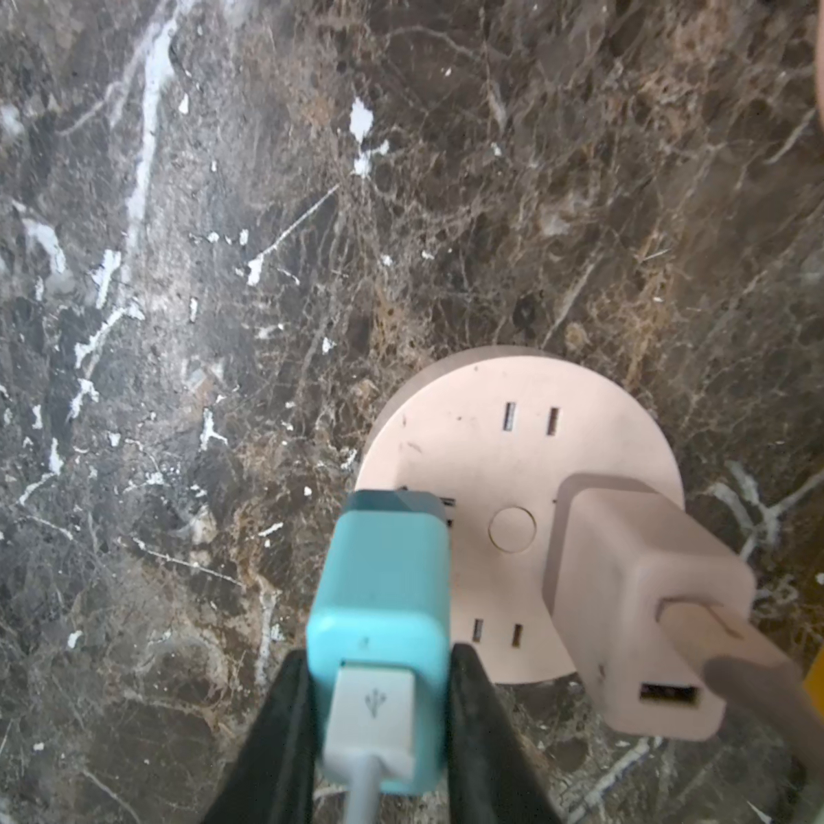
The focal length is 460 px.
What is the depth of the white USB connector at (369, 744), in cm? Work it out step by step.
Physical size ~ 1.3 cm
Edges: (323, 744), (413, 744)
Size in the image = 413 - 323 = 90 px
Depth = focal length * physical size / size in the image = 460 * 1.3 / 90 = 6.6 cm
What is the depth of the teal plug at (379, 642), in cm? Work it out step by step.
Physical size ~ 2.4 cm
Edges: (306, 642), (450, 642)
Size in the image = 450 - 306 = 144 px
Depth = focal length * physical size / size in the image = 460 * 2.4 / 144 = 7.7 cm
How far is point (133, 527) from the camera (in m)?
0.180
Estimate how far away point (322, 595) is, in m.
0.083
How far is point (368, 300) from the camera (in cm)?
15.8
